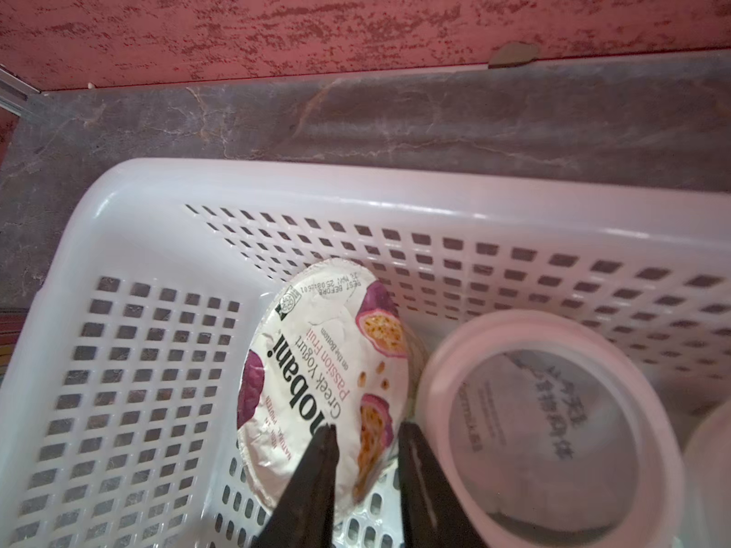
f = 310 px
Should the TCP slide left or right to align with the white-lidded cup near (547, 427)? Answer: Easy: right.
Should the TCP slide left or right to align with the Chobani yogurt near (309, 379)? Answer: Easy: left.
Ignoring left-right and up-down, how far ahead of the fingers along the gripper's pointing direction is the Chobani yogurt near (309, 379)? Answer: Roughly 37 mm ahead of the tips.
